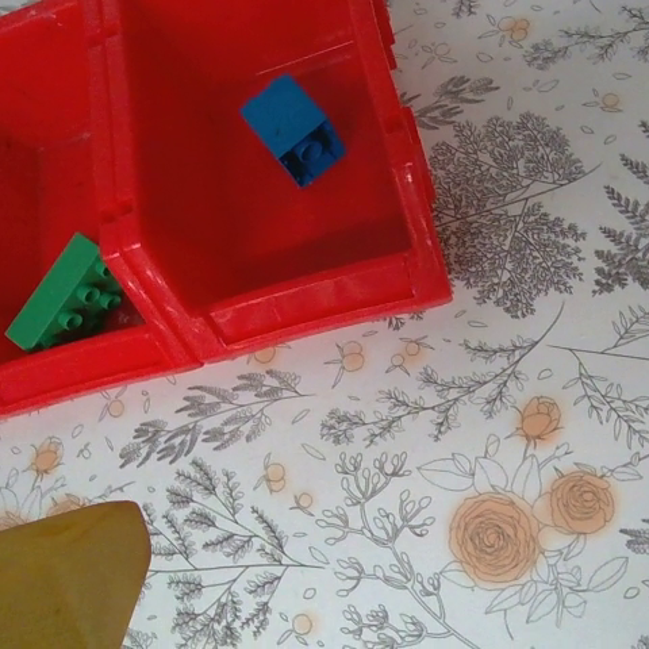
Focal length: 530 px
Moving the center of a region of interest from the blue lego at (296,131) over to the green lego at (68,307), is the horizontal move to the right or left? Left
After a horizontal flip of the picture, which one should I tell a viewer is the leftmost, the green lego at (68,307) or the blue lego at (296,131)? The blue lego
